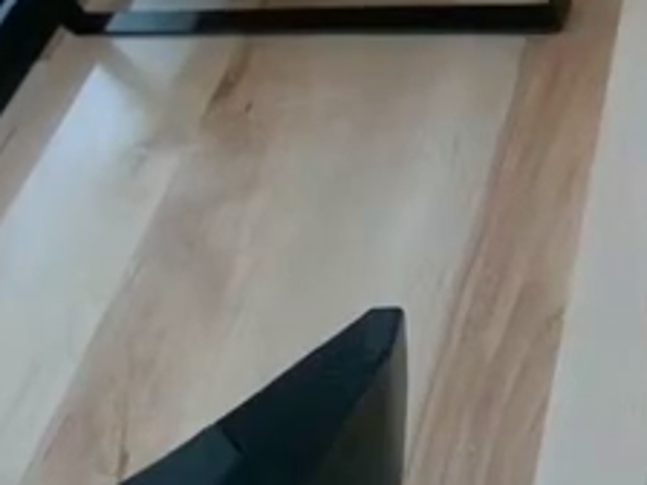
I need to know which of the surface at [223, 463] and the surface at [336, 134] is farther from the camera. The surface at [336, 134]
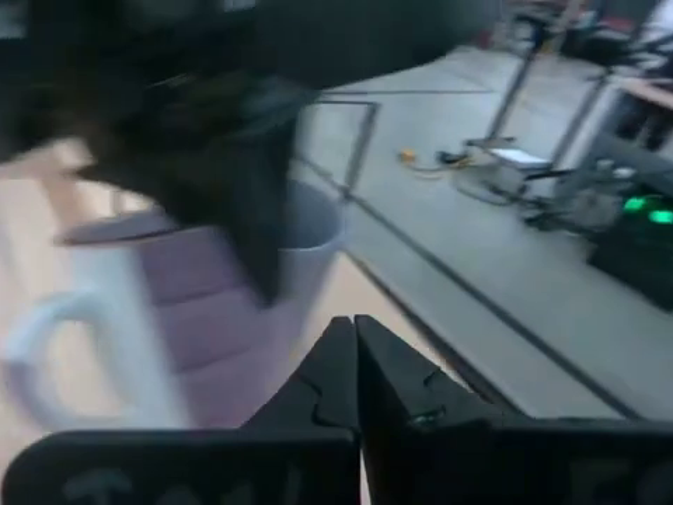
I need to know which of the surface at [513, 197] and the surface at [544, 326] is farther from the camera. The surface at [513, 197]
